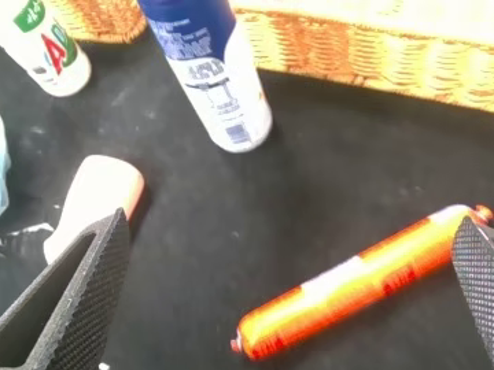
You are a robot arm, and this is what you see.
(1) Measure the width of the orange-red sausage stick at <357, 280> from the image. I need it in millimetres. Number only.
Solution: 30
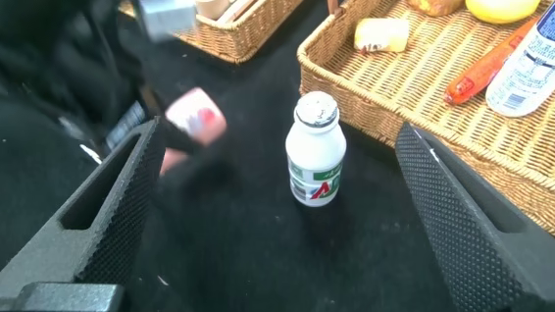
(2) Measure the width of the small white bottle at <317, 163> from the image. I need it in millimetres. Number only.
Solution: 50
